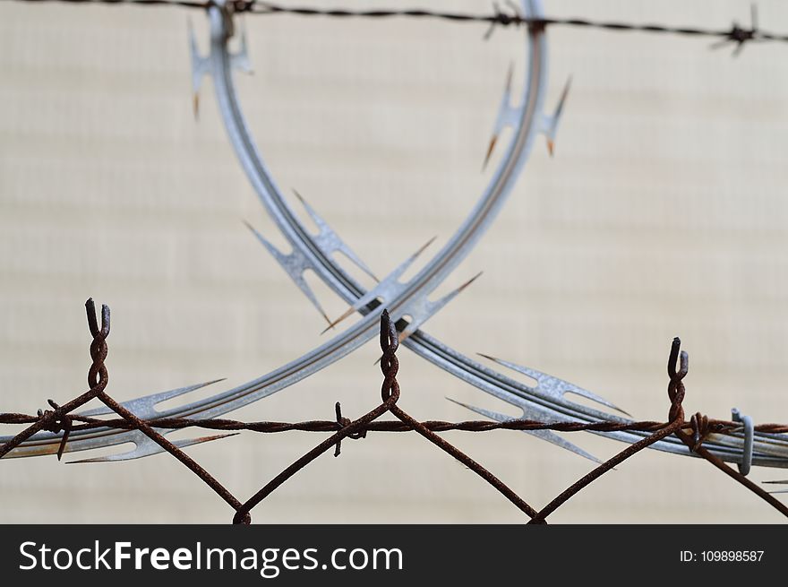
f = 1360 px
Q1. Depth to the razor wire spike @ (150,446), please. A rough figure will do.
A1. 39cm

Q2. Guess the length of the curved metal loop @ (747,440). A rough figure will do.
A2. 2cm

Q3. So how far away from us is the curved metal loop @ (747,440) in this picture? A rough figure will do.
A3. 38cm

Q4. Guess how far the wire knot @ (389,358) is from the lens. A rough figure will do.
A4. 36cm

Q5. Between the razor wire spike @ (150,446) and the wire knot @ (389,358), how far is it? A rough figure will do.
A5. 8cm

